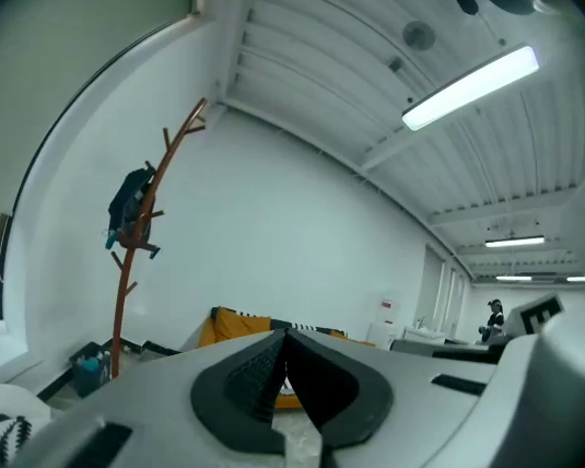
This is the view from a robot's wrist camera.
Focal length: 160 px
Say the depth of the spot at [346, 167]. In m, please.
2.171 meters.
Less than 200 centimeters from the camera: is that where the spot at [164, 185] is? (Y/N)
Y.
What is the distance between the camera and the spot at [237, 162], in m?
1.596 meters.
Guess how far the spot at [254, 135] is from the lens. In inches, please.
67.9 inches.
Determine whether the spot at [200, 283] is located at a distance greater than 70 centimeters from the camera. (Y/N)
Y.
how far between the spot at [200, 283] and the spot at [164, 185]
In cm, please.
97.9 centimeters.
